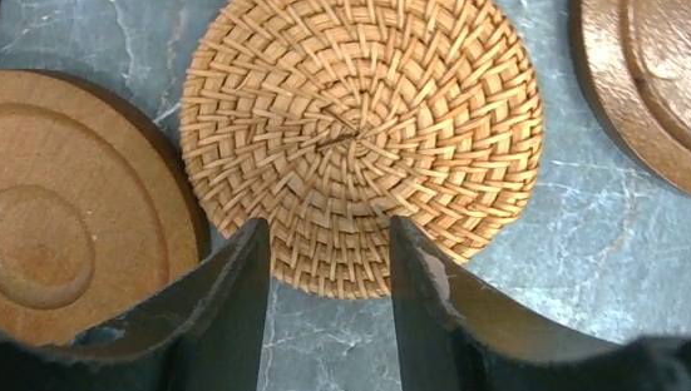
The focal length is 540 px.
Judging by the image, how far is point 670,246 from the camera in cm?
15.3

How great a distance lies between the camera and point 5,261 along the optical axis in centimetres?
16.9

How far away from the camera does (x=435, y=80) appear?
0.467 ft

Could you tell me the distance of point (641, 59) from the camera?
132mm

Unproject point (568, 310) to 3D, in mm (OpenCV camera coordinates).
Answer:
(65, 33, 161)

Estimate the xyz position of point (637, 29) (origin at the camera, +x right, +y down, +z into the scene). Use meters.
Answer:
(0.072, -0.041, 0.131)

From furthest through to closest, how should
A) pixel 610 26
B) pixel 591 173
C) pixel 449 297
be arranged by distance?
pixel 591 173 > pixel 610 26 > pixel 449 297

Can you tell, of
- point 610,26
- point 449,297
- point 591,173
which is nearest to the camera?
point 449,297

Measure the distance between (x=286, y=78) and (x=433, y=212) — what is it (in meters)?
0.054

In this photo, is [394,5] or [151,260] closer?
[394,5]

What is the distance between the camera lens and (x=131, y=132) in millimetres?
149

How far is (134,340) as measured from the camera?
2.80 inches

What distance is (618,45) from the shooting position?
131 mm

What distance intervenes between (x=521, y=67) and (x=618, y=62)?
2.3 centimetres

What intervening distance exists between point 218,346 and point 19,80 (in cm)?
11.3

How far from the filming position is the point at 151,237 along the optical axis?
0.159m

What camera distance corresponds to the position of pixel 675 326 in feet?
0.522

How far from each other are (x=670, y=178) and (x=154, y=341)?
12.8 cm

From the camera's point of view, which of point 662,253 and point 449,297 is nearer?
point 449,297

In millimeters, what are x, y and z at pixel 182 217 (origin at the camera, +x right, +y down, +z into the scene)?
(-47, 6, 154)

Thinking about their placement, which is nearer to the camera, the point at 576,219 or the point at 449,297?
the point at 449,297

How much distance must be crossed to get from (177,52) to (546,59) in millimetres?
103

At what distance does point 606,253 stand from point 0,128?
0.178 meters
